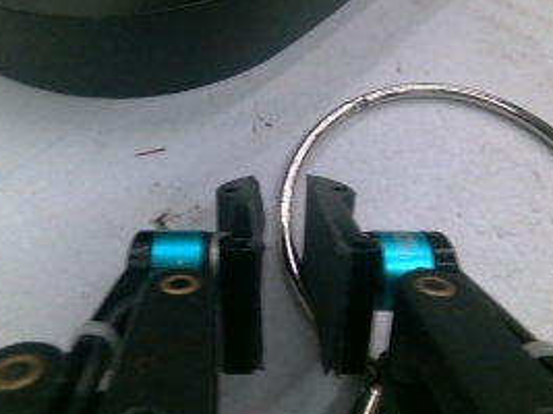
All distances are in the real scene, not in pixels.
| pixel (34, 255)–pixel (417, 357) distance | 9.1 centimeters |
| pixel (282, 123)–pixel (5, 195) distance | 7.8 centimeters |
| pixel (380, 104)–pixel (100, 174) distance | 8.2 centimeters |
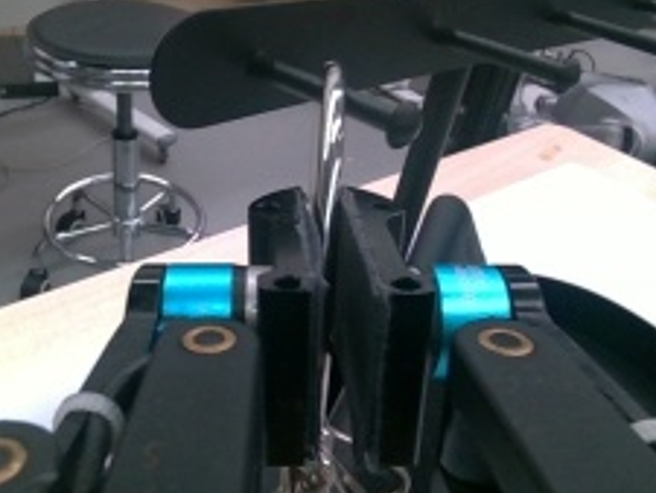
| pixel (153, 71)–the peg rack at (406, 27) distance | 7.6 centimeters |
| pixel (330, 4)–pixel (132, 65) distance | 84.9 centimeters |
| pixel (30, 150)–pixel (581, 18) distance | 166.0 centimeters |
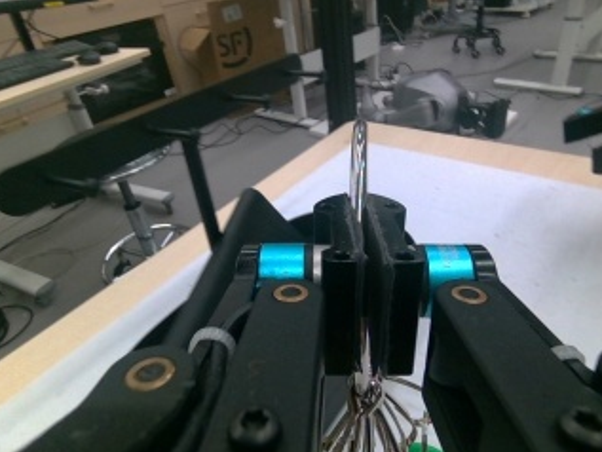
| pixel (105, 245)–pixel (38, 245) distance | 29.9 centimeters |
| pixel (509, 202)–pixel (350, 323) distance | 43.7 centimeters |
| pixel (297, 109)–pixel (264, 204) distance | 209.3 centimeters |
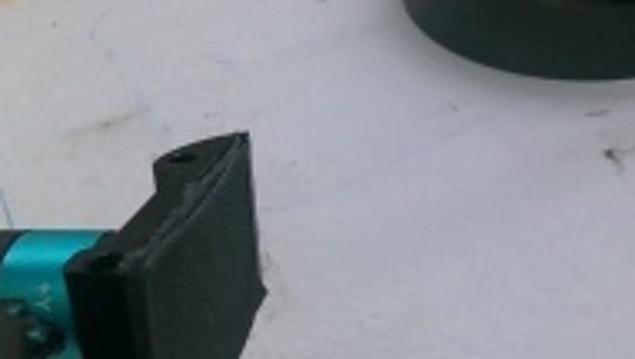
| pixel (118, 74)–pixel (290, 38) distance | 6.9 centimeters |
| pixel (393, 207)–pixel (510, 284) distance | 4.5 centimeters |
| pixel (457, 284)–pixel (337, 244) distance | 3.8 centimeters |
